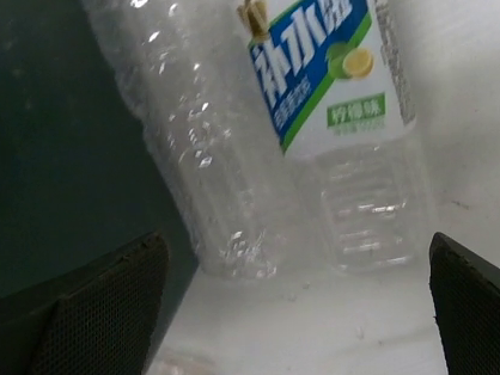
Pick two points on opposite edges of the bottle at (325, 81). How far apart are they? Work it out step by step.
Physical size ≈ 5.9 cm
Edges: (262, 95), (400, 65)
Apparent size = √((400 − 262)² + (95 − 65)²) = 141 px
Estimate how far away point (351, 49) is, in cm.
18.2
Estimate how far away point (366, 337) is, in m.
0.330
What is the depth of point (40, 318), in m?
0.082
